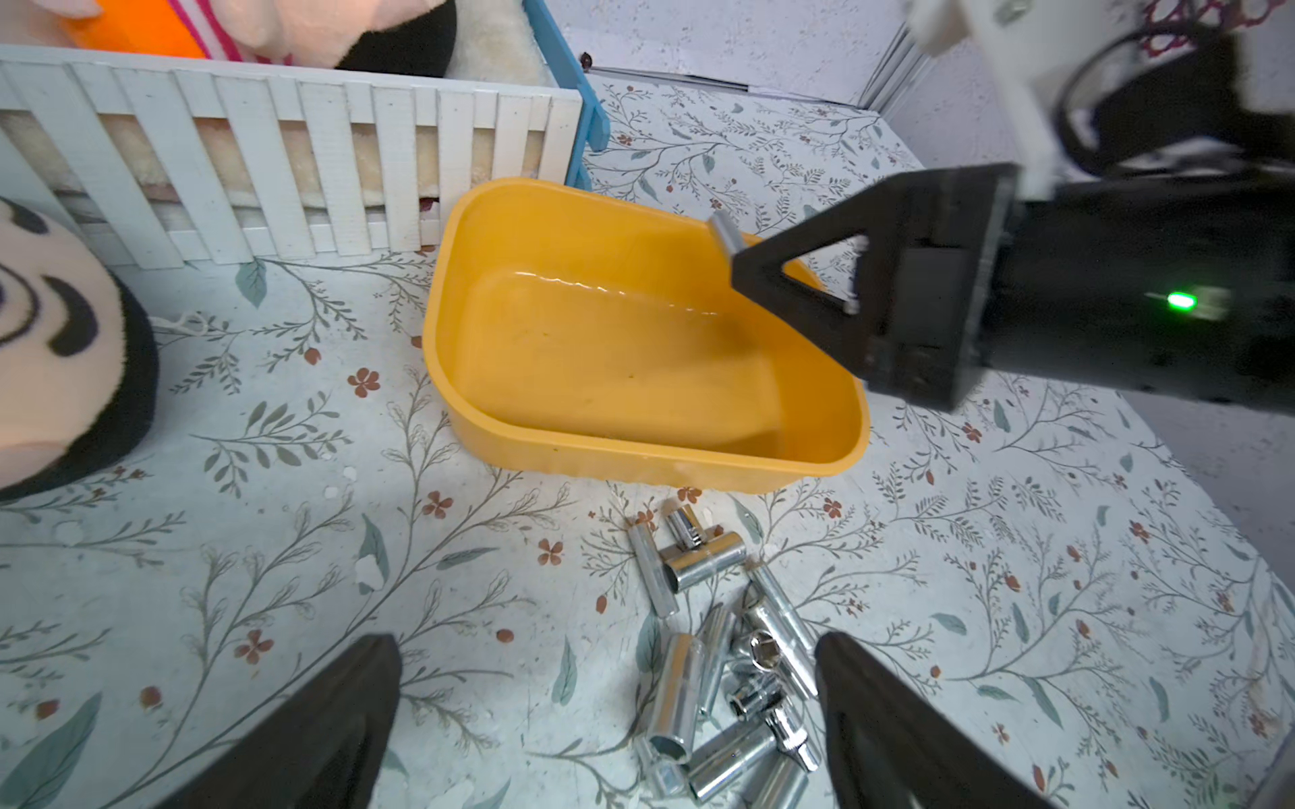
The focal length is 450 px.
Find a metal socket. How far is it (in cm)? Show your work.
Pixel: (717, 554)
Opposite edges: (667, 579), (744, 543)
Size in the image = sqrt((744 - 667)^2 + (579 - 543)^2) = 85 px
True size ≈ 4.8 cm
Distance from the camera = focal length * true size / size in the image = 450 * 4.8 / 85 = 25.4 cm
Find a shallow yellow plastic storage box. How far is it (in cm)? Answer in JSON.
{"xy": [604, 363], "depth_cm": 29.6}
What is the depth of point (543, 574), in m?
0.232
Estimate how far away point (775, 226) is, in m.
0.435
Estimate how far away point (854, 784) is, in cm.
8.1
